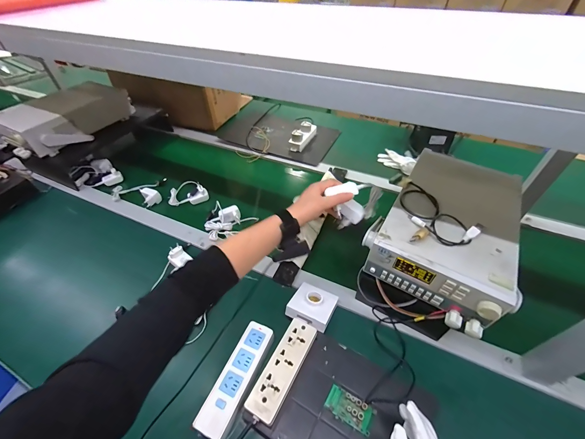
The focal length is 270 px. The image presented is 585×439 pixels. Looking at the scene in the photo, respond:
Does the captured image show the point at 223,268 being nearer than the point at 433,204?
Yes

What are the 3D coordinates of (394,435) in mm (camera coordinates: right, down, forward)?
(133, 280, 346)

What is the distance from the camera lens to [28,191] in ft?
2.75

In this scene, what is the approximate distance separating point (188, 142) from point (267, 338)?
945mm

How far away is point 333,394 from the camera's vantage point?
1.518 ft

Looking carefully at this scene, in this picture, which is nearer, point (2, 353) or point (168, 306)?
point (168, 306)

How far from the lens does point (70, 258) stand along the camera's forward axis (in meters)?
0.85

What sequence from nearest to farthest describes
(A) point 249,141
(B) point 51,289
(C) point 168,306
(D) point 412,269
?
(C) point 168,306 → (D) point 412,269 → (B) point 51,289 → (A) point 249,141

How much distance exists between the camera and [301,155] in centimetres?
100.1

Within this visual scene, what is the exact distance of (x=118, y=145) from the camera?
118.1 cm

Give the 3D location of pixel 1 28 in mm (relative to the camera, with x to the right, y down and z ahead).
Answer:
(-614, -404, 564)

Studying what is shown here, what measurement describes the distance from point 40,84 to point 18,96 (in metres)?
0.15

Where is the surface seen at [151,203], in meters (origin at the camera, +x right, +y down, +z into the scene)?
(-0.441, -0.051, 0.834)

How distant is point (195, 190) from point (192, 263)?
0.50 m

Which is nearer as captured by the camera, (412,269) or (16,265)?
(412,269)

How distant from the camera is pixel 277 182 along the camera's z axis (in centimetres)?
140.2

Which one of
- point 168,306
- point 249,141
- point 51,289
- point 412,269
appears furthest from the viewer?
point 249,141

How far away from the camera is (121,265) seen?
926 millimetres

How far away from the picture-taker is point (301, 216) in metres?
0.47

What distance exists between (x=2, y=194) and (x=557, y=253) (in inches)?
61.31

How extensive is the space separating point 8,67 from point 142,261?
2.10m

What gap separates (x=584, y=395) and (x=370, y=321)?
1.286 feet

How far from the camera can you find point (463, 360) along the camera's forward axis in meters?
0.53
